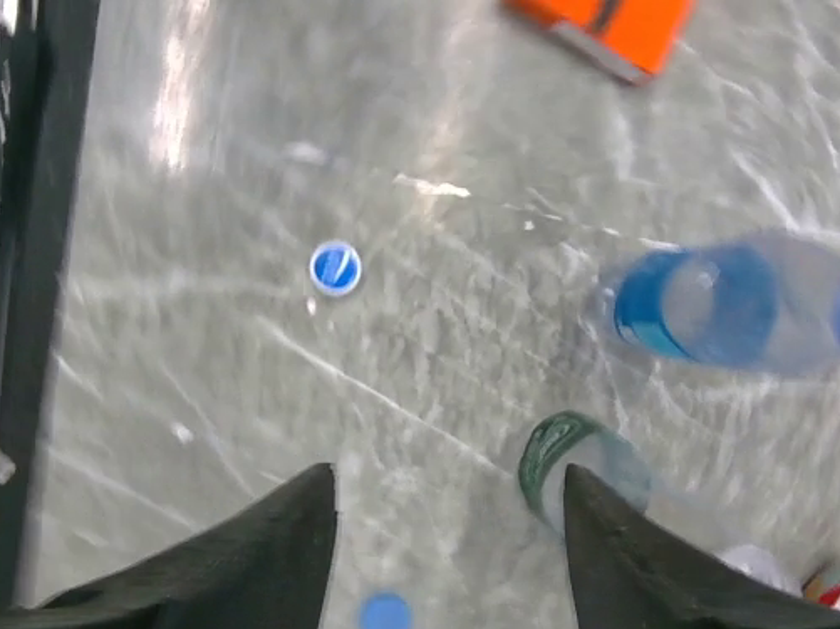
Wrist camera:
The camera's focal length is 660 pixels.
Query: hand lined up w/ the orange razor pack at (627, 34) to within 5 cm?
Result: nope
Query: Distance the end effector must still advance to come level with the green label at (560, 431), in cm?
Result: Approx. 17.2 cm.
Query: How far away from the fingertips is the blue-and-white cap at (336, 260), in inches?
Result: Around 10.6 in to the blue-and-white cap at (336, 260).
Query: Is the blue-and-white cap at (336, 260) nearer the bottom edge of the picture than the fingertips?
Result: Nope.
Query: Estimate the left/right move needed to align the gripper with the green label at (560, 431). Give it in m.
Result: Roughly 0.061 m to the right for the green label at (560, 431).
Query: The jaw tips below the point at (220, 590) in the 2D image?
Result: Nope.
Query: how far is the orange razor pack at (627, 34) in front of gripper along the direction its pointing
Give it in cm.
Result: 32.7 cm more.
